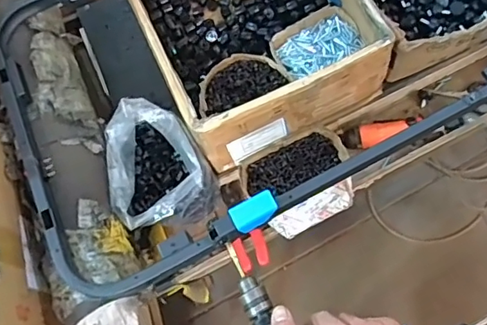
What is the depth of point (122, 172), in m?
0.751
